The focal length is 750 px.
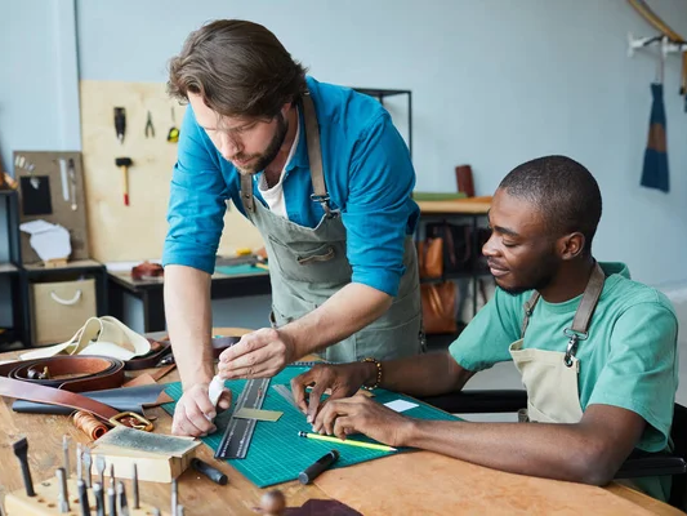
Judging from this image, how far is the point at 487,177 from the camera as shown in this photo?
6.16 metres

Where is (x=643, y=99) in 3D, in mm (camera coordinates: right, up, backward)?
(2926, 1539, -7282)

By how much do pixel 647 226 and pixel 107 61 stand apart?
5402 mm

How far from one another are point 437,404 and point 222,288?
253cm

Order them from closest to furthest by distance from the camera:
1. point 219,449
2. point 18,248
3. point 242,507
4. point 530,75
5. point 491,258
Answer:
point 242,507, point 219,449, point 491,258, point 18,248, point 530,75

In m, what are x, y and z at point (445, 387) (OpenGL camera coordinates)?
(0.26, -0.33, -1.92)

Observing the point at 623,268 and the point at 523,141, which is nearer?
the point at 623,268

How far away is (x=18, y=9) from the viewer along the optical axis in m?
4.24

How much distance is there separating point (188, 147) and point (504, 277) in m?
0.86

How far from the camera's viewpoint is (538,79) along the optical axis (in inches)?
251

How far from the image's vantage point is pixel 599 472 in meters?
1.30

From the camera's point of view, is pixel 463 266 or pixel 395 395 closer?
pixel 395 395

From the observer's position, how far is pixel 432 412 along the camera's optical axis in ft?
5.41

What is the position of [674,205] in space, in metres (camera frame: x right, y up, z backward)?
(3.41, 0.54, -7.70)

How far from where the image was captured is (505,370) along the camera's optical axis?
4958 mm

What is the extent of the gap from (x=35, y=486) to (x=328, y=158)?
3.24 ft

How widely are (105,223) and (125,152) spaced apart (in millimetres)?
454

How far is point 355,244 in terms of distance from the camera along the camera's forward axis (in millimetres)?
1789

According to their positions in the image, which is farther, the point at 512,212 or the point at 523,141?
the point at 523,141

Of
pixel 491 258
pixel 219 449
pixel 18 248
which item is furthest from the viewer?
pixel 18 248

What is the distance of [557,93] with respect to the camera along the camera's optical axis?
654cm

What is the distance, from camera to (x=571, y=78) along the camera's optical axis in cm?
663

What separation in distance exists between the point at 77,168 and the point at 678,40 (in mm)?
5868
